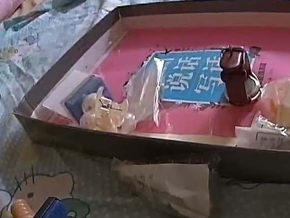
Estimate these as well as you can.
Query: How much distance separates the camera from the crumpled paper scrap seen at (171, 185)? (in centimeters)
Result: The crumpled paper scrap seen at (171, 185) sits about 19.4 centimetres away.
Query: Report the depth value at the brown watch seen at (238, 76). (in centimeters)
Result: Maybe 20.6 centimetres.
Query: Tell me the width of the brown watch seen at (238, 76) in the real world. (in centimeters)
Result: My estimate is 2.3 centimetres.
